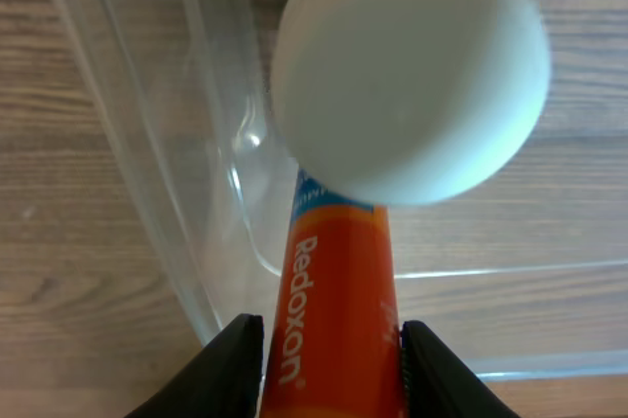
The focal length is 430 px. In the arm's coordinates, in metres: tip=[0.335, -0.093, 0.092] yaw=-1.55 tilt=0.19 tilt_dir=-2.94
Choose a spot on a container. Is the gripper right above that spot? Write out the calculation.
Container: at (573, 271)
Where the gripper would land: (319, 119)
Offset right in the picture ≈ 0.143 m
Offset up in the picture ≈ -0.099 m
Picture right, in the arm's axes = (cos(yaw), sin(yaw)) = (cos(-1.55), sin(-1.55)) = (0.021, -1.000)
Picture up, in the arm's axes = (-sin(yaw), cos(yaw)) = (1.000, 0.021)
Move = offset right × picture right + offset up × picture up = 0.143 × (0.021, -1.000) + (-0.099) × (1.000, 0.021) = (-0.096, -0.145) m
Goal = tip + move = (0.335, -0.093) + (-0.096, -0.145) = (0.239, -0.238) m
Length of the move = √((-0.096)² + (-0.145)²) = 0.174 m
Lined up (within 0.02 m)? 0.174 ≥ 0.02, so no
